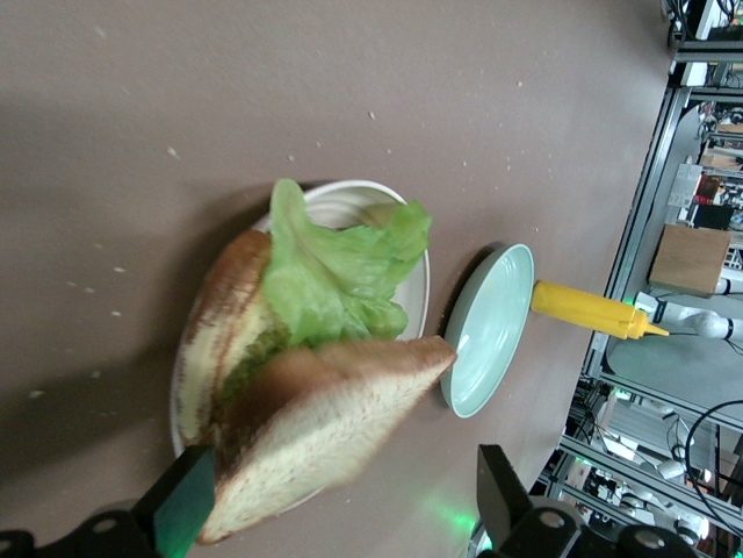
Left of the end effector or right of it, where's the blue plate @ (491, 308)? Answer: Right
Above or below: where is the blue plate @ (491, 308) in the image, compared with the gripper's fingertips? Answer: Above
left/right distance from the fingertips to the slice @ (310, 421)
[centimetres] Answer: Left by 1.5 cm
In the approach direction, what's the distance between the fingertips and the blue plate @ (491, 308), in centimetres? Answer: Around 36.2 cm
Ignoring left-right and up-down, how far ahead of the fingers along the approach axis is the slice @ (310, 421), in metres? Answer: Around 0.011 m
